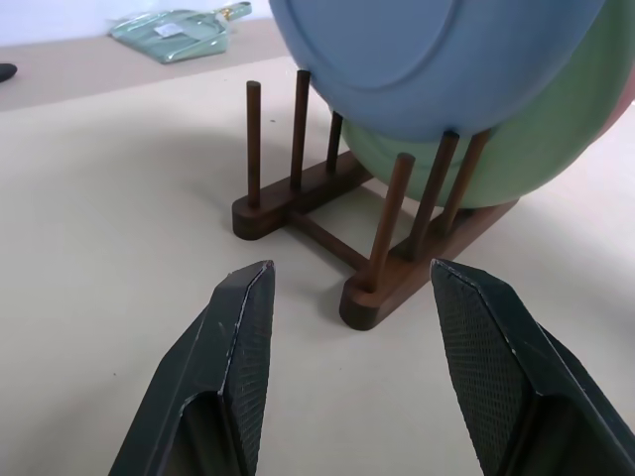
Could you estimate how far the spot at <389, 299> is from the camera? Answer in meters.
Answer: approximately 0.204 m
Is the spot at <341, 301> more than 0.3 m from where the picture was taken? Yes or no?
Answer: no
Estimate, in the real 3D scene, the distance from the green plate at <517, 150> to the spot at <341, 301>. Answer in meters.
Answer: approximately 0.122 m
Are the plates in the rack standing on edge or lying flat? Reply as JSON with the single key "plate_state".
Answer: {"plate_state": "standing on edge"}
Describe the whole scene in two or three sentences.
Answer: A dark brown rack with upright pegs stands on a pale surface, holding blue, green and reddish plates. Two black gripper fingers reach in from the bottom of the view. A shiny greenish pouch-like item lies in the background, and part of a small dark object shows at the left edge.
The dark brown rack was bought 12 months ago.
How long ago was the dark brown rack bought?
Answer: 12 months ago
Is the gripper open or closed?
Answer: The gripper is open.
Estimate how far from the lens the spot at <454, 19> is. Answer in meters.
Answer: approximately 0.144 m
